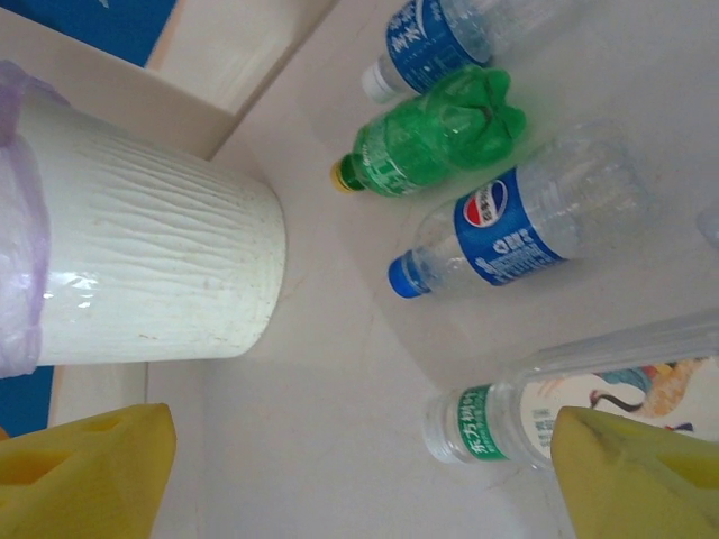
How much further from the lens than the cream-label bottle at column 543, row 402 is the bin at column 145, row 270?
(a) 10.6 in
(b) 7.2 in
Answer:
b
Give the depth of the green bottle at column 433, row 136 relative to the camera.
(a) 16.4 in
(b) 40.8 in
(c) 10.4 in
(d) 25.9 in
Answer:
c
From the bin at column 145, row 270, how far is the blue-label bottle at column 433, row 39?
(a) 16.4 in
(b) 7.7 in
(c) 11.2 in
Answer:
c
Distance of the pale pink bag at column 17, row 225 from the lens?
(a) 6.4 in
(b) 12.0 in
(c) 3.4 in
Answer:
b
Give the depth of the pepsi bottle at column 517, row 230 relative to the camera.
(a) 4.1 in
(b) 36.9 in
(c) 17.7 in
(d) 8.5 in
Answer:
d
